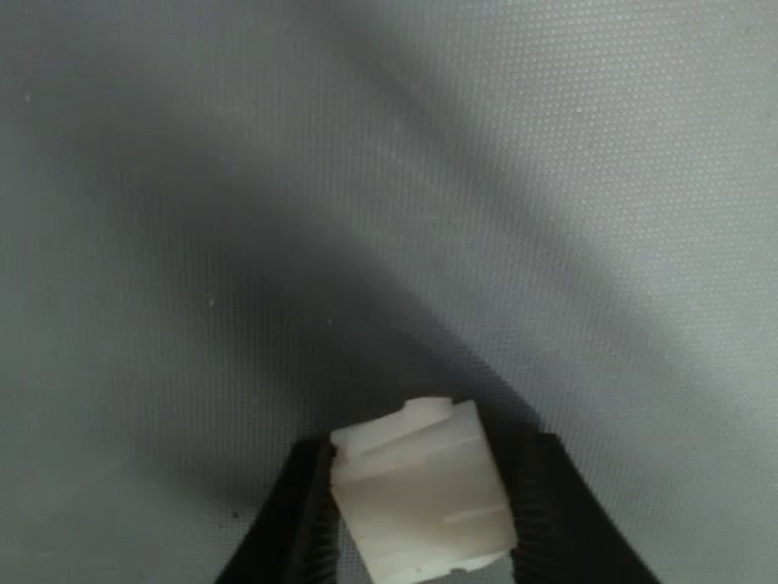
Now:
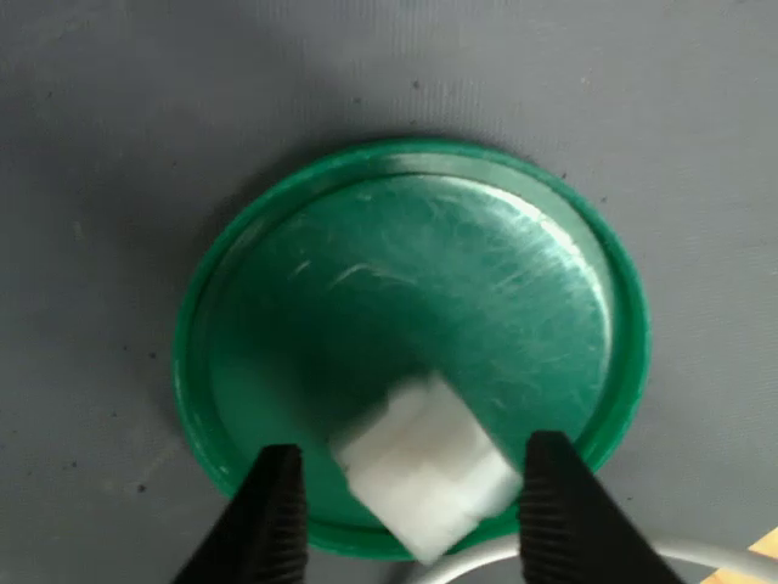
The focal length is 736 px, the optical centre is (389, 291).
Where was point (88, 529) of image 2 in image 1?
out of view
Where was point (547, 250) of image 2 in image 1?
out of view
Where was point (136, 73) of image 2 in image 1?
out of view
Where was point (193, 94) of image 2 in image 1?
out of view
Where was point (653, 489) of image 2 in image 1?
out of view
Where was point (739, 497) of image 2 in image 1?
out of view
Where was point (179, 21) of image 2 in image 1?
out of view
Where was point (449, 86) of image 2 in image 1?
out of view
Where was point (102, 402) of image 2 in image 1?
out of view
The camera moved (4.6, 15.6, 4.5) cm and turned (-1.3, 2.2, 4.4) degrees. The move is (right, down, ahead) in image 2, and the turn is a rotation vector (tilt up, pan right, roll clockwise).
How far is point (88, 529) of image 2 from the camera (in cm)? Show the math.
Match in image 1: out of view, so can't triangulate
Estimated depth: about 15.9 cm
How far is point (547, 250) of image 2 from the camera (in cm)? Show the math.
Match in image 1: out of view, so can't triangulate
Estimated depth: about 13.3 cm
